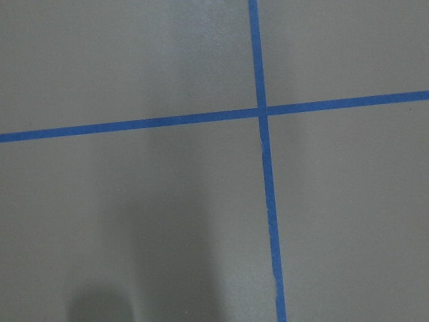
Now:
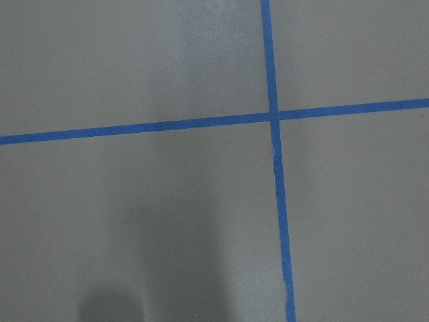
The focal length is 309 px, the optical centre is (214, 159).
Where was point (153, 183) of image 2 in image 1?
[142, 180]
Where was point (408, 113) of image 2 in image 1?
[396, 107]
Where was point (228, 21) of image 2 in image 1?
[215, 16]
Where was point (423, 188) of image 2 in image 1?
[412, 182]
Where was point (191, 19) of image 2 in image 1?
[178, 14]
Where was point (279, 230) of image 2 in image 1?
[268, 225]
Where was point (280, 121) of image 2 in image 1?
[268, 116]
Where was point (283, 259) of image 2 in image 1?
[273, 255]
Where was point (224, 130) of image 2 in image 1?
[212, 126]
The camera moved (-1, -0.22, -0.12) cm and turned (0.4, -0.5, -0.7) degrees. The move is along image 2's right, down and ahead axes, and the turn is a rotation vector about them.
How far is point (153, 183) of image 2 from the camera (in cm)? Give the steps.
Match in image 1: (142, 180)
Lens distortion: small
With the camera's turn undone = (142, 180) rotated by (-0.4, 0.5, 0.7) degrees = (145, 181)
Disparity in x = 145 - 153 = -8 px, too small to triangulate
Depth ~ 36.0 cm
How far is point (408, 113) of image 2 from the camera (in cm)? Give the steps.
Match in image 1: (396, 107)
Lens distortion: small
With the camera's turn undone = (396, 107) rotated by (-0.4, 0.5, 0.7) degrees = (400, 111)
Disparity in x = 400 - 408 = -8 px, too small to triangulate
Depth ~ 34.5 cm
